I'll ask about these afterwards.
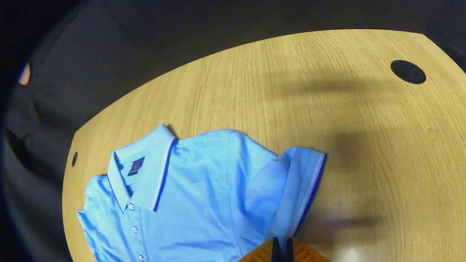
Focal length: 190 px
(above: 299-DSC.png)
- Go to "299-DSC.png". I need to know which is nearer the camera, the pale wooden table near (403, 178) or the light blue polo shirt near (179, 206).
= pale wooden table
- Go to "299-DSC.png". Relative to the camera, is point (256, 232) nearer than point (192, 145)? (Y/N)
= Y
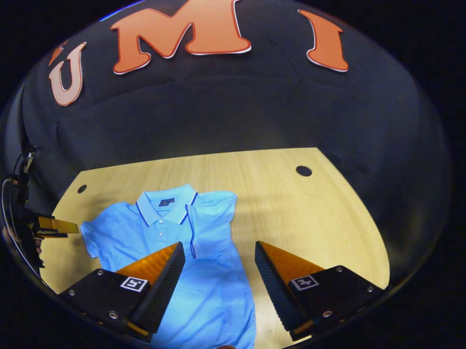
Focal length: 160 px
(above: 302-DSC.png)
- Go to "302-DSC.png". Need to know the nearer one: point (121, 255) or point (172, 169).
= point (121, 255)
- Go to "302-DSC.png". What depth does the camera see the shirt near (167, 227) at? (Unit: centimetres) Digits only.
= 29.7
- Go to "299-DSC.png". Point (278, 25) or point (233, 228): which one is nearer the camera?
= point (233, 228)
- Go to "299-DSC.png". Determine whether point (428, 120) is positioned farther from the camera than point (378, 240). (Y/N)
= Y
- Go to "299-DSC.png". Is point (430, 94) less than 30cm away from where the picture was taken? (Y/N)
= Y
